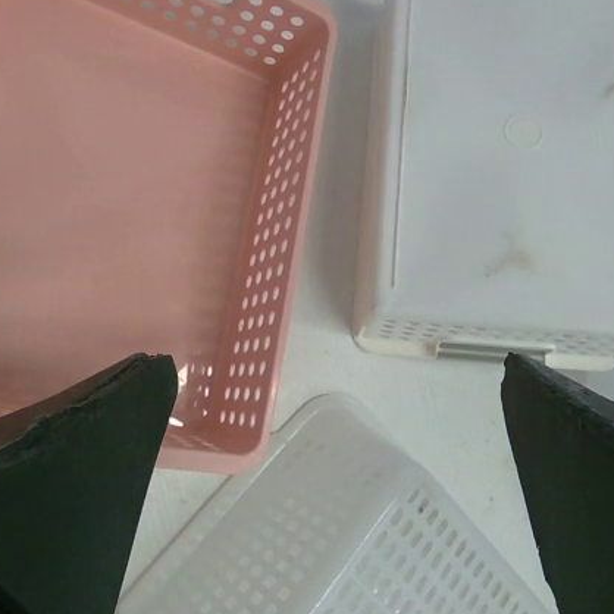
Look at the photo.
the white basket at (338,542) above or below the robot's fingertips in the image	below
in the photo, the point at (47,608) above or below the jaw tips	below
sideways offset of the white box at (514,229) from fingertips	123 mm right
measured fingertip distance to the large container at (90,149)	288 mm
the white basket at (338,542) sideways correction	4 mm right
